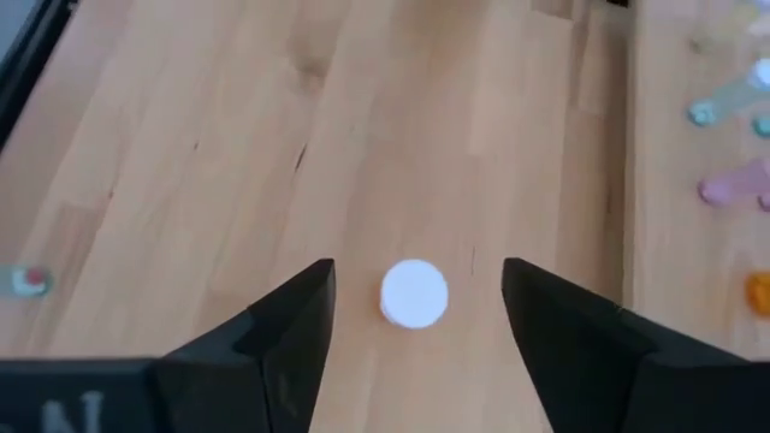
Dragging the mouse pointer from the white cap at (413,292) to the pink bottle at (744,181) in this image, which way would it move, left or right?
Right.

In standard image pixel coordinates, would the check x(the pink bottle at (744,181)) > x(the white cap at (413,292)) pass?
Yes.

